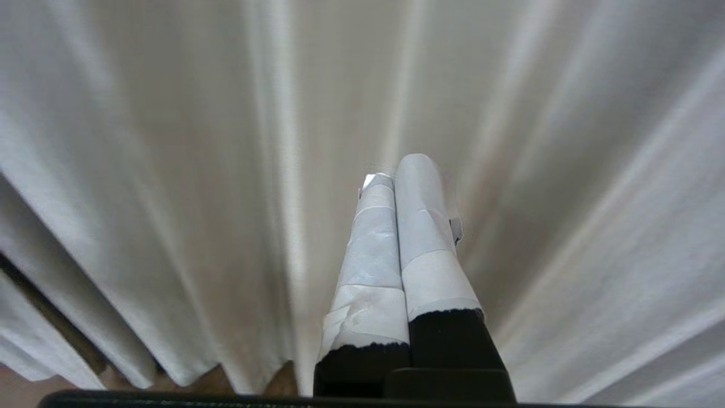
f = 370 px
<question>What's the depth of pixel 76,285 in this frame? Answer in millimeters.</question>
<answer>About 653 mm.</answer>
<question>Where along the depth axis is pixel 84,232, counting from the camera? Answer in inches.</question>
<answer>About 21.1 in.</answer>
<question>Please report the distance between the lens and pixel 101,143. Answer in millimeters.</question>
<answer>About 437 mm.</answer>
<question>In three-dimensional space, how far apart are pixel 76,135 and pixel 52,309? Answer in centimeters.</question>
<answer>About 46.7 cm.</answer>
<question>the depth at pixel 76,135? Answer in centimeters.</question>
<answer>About 42.7 cm.</answer>
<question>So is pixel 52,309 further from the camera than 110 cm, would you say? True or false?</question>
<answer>False.</answer>
